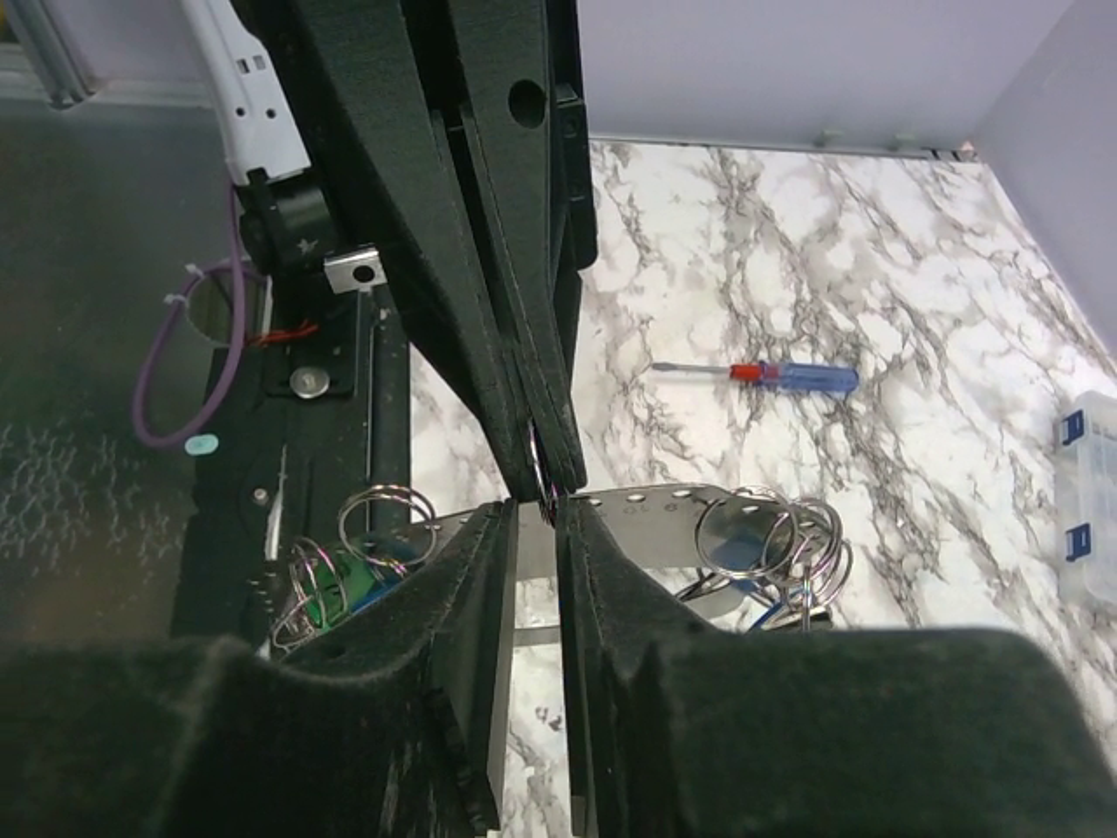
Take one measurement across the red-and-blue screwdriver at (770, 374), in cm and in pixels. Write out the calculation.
Physical size ≈ 18.6 cm
Edge pixels: (653, 364), (857, 382)
Size in the image = √((857 − 653)² + (382 − 364)²) = 205 px
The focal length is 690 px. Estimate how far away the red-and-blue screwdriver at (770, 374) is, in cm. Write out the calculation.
Depth = focal length × physical size ÷ size in the image = 690 × 18.6 ÷ 205 = 62.6 cm
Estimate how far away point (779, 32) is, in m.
0.73
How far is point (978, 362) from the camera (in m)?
0.67
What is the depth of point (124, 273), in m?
0.58
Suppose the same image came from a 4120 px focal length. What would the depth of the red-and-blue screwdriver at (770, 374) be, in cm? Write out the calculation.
Depth = focal length × physical size ÷ size in the image = 4120 × 18.6 ÷ 205 = 373.8 cm
